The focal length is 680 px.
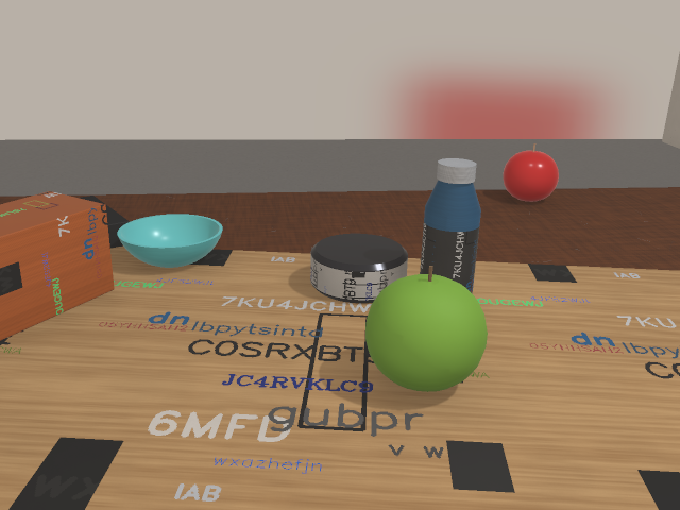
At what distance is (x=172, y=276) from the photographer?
615 millimetres

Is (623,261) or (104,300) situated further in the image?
(623,261)

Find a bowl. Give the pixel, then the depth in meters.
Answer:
(170, 236), 0.680 meters

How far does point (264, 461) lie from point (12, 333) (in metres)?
0.242

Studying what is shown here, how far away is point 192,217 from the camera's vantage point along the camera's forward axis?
0.683m

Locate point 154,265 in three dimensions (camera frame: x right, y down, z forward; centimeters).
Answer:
(-16.9, 0.9, 62.3)

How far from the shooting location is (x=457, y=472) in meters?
0.375

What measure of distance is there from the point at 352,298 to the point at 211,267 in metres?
0.149

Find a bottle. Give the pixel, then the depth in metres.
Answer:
(452, 223), 0.527 metres

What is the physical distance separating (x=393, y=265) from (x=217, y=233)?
0.187 metres

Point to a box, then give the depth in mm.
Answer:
(6, 267), 489 mm

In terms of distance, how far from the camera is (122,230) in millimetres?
641

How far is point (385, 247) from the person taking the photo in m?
0.601

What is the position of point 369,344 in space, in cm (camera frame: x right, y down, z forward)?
(1.9, 5.8, 43.9)

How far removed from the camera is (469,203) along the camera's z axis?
0.527 metres

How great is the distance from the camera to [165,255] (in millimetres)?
605

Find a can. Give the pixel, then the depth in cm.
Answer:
[356, 266], 56.0 cm

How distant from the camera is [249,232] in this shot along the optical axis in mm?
733
